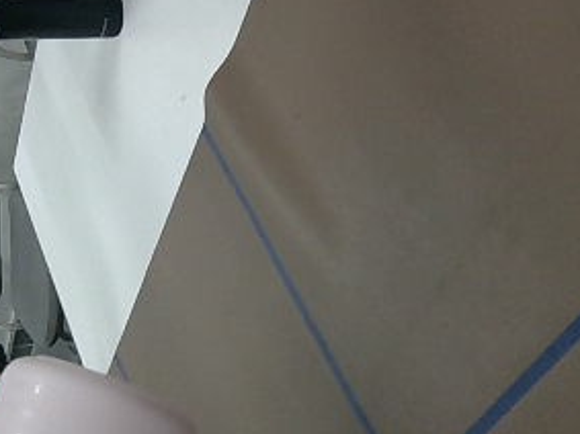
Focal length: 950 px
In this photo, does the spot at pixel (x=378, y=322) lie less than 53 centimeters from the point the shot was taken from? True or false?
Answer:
False.
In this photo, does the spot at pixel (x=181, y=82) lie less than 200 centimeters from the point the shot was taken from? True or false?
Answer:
True.
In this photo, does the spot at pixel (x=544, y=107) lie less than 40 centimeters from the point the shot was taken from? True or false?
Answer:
False.
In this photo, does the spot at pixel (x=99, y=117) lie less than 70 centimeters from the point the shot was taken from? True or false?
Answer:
False.
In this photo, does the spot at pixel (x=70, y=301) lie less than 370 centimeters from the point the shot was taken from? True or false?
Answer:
True.
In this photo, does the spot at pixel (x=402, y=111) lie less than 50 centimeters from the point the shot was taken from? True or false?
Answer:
False.
